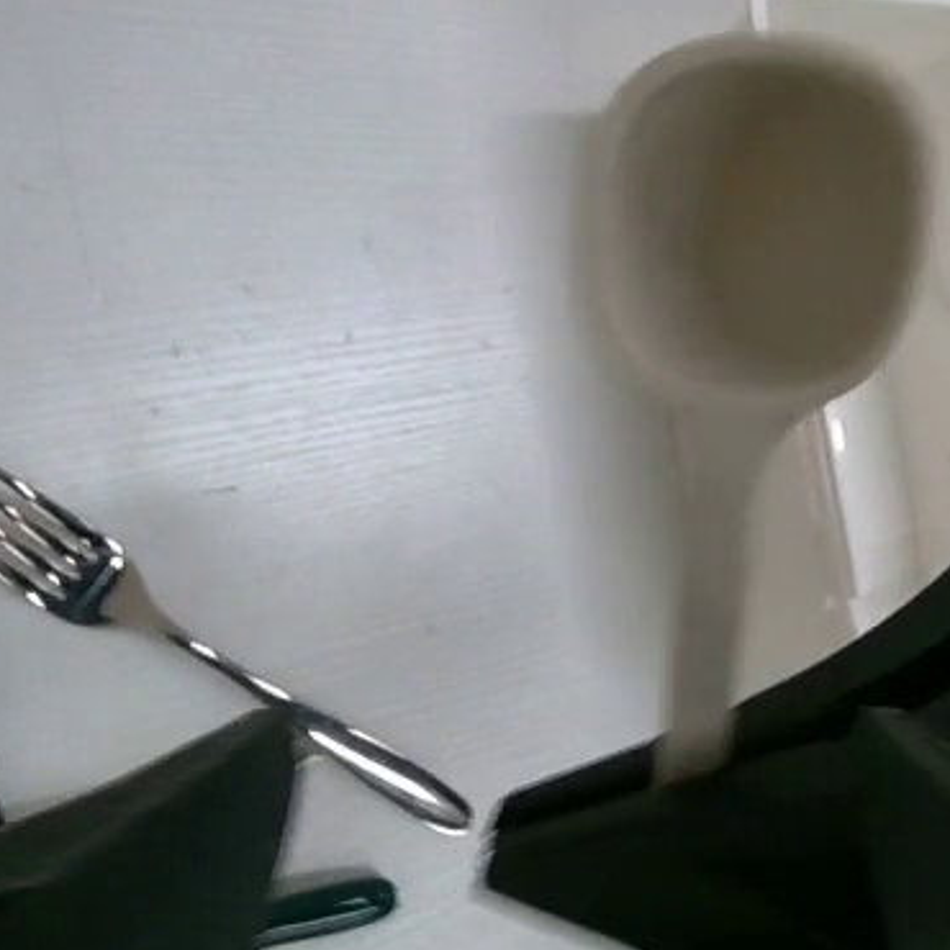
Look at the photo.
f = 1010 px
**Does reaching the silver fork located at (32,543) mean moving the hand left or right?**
Left, I think.

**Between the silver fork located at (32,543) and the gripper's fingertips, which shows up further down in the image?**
The gripper's fingertips are further down in the image.

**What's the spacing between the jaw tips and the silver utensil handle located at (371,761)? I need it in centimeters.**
Around 20.3 centimeters, I'd say.

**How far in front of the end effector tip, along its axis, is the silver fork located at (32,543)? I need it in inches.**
Estimated 4.5 inches.

